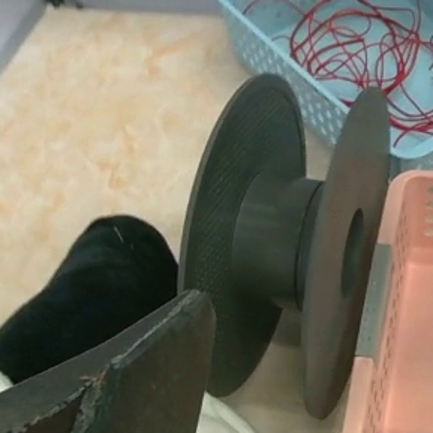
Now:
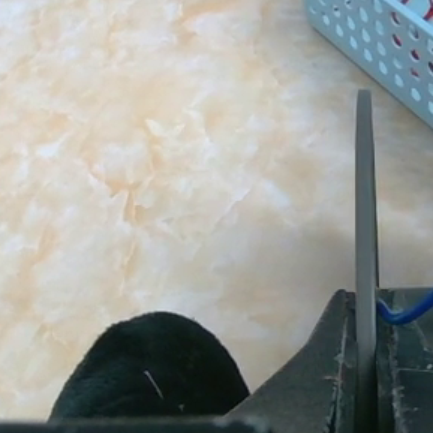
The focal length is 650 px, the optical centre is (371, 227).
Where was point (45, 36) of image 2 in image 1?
[56, 70]
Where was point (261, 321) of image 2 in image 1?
hidden
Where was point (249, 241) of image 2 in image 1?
[188, 198]
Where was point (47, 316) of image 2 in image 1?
[58, 244]
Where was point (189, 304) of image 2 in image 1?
hidden
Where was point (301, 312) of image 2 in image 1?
hidden
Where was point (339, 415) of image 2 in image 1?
on the gripper
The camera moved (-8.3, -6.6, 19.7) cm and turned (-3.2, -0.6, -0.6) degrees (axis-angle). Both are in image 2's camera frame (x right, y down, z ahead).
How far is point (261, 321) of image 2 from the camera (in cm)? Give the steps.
Match in image 1: hidden, so can't triangulate
Estimated depth ≈ 33.1 cm
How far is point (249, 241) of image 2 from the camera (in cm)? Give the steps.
Match in image 1: (188, 198)
Lens distortion: small
Without the rotation = (188, 198) rotated by (3.2, 0.6, 0.6) degrees = (195, 160)
Parallax in y = 160 - 241 = -81 px
Pixels from centre = 160 - 227 = -67 px
Depth = (focal length · move down - pixels from centre · move ahead) / parallax = (650 · (-6.6) - (-67) · 19.7) / (-81) = (-4290 - (-1319.9)) / (-81) = -2970.1 / (-81) = 36.7 cm
